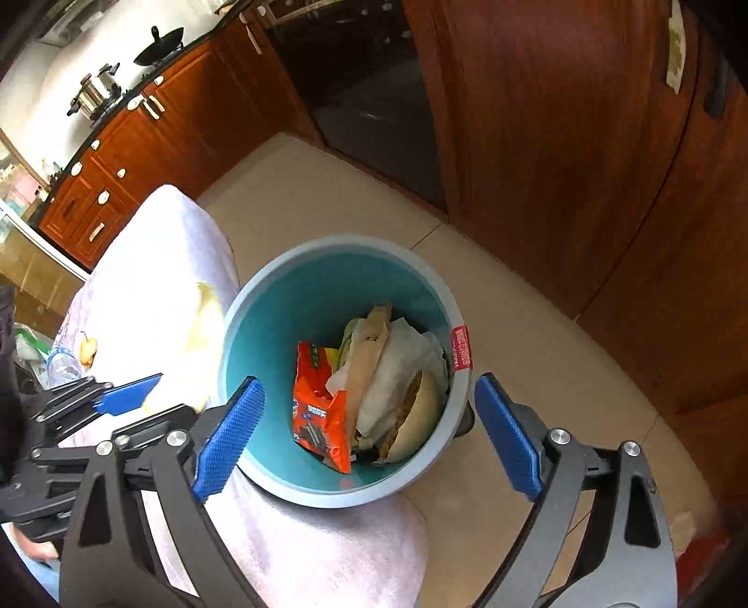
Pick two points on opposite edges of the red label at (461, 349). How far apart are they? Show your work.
Physical size ≈ 3.0 cm
Edges: (460, 325), (463, 369)
Size in the image = sqrt((463 - 460)^2 + (369 - 325)^2) = 44 px
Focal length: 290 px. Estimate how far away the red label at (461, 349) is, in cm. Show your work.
Distance from the camera = focal length * physical size / size in the image = 290 * 3.0 / 44 = 19.8 cm
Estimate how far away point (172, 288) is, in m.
0.251
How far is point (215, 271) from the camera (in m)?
0.386
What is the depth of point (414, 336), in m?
0.307
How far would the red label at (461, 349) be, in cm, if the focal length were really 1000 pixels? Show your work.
Distance from the camera = focal length * physical size / size in the image = 1000 * 3.0 / 44 = 68.2 cm
